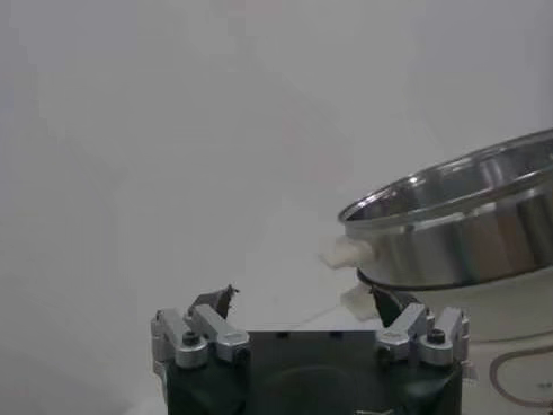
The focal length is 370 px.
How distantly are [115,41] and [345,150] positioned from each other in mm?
466

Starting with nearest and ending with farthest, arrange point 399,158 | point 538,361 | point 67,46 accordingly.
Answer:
1. point 538,361
2. point 67,46
3. point 399,158

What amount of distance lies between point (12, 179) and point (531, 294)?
0.74 m

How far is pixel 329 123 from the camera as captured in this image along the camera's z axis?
2.442ft

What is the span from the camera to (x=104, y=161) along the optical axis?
65.1cm

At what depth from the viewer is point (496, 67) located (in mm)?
856

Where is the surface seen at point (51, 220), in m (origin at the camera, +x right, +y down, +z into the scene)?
(-0.388, 0.022, 0.642)

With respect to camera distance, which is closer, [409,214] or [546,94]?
[409,214]

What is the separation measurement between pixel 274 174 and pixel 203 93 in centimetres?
19.8

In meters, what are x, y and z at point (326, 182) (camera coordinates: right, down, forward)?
(0.100, -0.051, 0.746)

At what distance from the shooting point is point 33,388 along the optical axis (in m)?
0.65

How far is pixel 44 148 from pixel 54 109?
6.7cm

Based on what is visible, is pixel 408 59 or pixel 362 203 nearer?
pixel 362 203

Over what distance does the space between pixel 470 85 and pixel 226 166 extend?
59.2 cm

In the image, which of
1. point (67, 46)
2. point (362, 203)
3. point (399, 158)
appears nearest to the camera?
point (362, 203)

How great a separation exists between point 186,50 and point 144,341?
0.53 metres

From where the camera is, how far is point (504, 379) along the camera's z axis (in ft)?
1.01

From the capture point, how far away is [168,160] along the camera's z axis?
67.2 centimetres

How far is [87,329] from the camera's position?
65.9 centimetres

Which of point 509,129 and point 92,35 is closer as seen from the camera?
point 92,35

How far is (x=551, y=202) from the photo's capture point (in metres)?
0.27

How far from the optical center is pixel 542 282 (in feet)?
0.92

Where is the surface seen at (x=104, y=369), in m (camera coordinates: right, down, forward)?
(-0.310, 0.291, 0.667)
